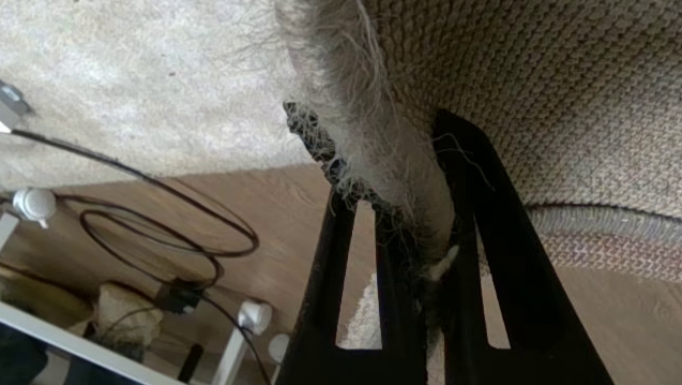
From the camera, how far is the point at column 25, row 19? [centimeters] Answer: About 52.9 centimeters.
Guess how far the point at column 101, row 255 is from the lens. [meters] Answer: About 1.145 meters.
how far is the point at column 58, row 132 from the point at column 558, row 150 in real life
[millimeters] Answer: About 650 millimeters.
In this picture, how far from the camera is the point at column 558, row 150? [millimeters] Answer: About 159 millimeters.
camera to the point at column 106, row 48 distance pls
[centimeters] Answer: About 53.0 centimeters.
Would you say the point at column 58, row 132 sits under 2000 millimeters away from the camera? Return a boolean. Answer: True
